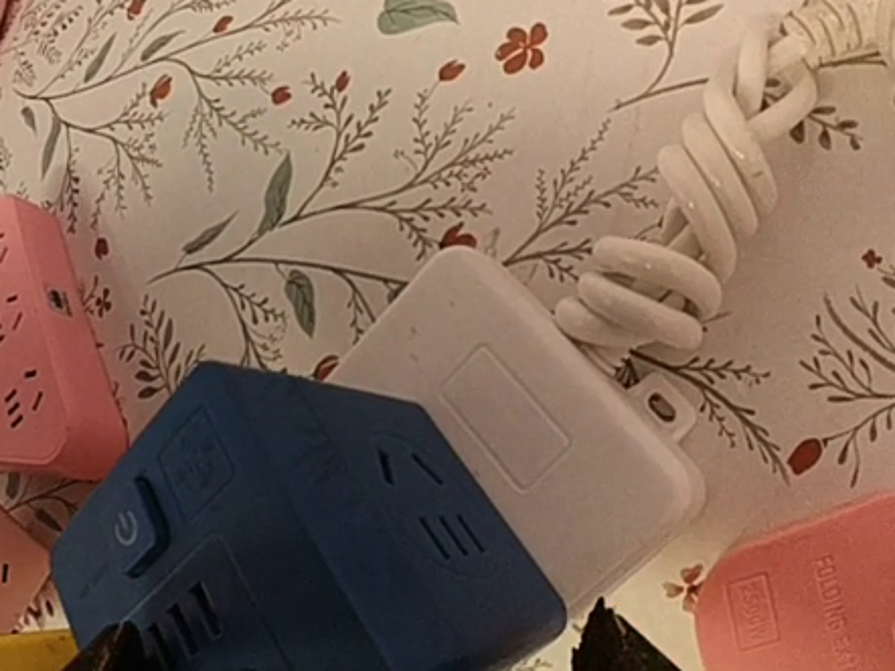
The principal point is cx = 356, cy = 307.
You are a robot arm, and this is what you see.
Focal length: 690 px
<question>What move, in cm along the camera axes (x right, y down, z forward), would bring the gripper's fingertips exactly to the white power strip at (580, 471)?</question>
<answer>[3.5, -2.6, 1.1]</answer>
<question>Estimate the offset from the camera to the blue cube plug in cm, expressed along x right, y down, z forward.</question>
<answer>[-0.7, 3.0, 8.3]</answer>
